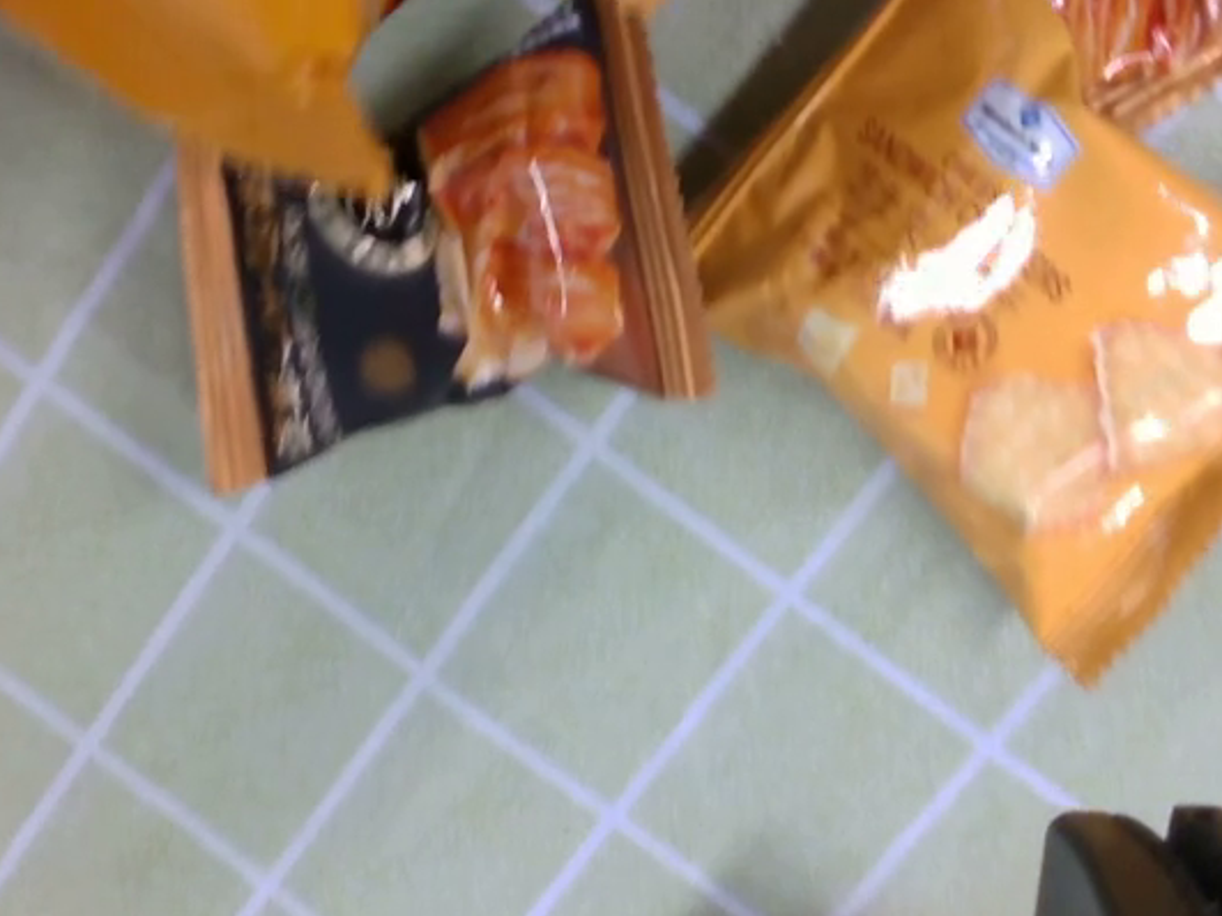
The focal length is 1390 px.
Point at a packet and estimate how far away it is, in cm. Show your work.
Pixel: (1062, 330)
Edge pixels: (890, 450), (1158, 159)
Size in the image = √((1158 − 890)² + (450 − 159)²) = 396 px
Real size ≈ 4.9 cm
Distance = focal length × real size ÷ size in the image = 1390 × 4.9 ÷ 396 = 17.2 cm
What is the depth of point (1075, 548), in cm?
18.9
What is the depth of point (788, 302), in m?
0.183
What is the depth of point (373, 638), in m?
0.226
